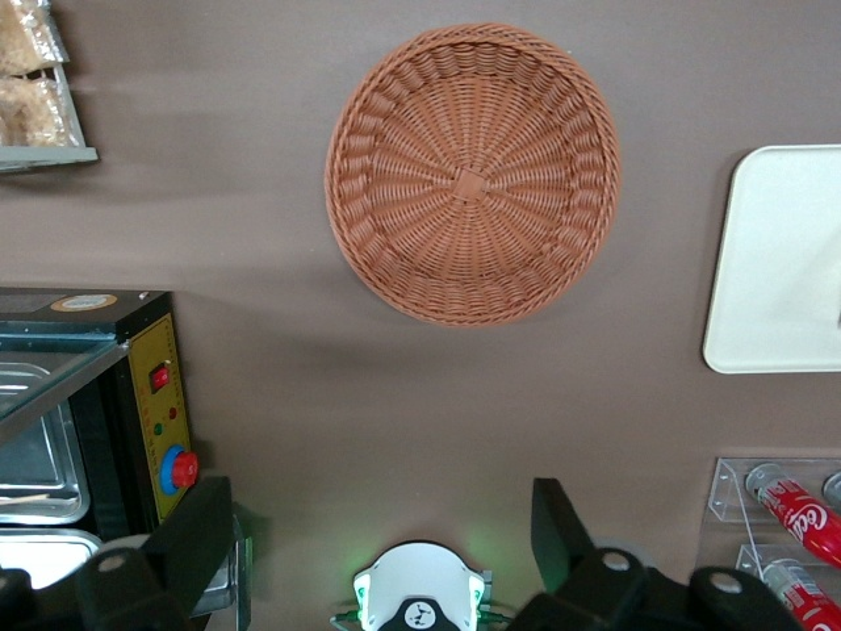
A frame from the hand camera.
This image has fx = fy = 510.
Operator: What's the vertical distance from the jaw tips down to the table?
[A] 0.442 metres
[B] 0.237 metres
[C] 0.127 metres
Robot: A
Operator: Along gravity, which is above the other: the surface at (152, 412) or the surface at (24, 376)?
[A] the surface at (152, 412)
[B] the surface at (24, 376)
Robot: B
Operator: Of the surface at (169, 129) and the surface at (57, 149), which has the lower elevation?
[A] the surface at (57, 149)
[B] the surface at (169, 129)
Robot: B
